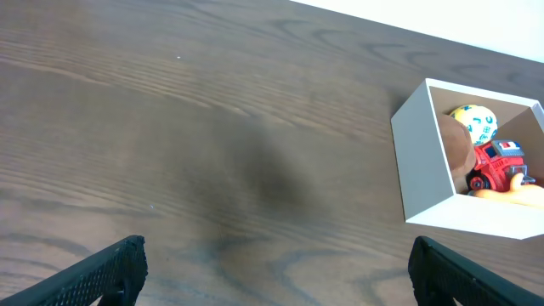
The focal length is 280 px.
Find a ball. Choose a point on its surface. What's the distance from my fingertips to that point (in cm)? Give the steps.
Where the fingertips would meet: at (272, 251), depth ≈ 9.5 cm
Ball: at (474, 116), depth ≈ 39.7 cm
Ahead = object depth - fingertip depth = 39.7 - 9.5 = 30.2 cm
Right of the fingertips ≈ 29.1 cm
Down from the fingertips ≈ -8.8 cm
Distance = √(ahead² + right² + down²) = √(30.2² + 29.1² + (-8.8)²) = 42.9 cm
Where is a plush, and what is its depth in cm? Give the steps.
Pixel: (456, 140)
Edges: (450, 117), (466, 174)
Size in the image = √((466 - 450)² + (174 - 117)²) = 59 px
Real size ≈ 8.2 cm
Depth = focal length × real size / size in the image = 280 × 8.2 / 59 = 38.9 cm
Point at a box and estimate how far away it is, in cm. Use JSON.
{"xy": [439, 207], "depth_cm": 34.0}
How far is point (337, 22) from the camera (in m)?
0.60
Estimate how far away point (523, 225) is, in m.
0.36
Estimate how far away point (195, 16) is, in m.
0.54
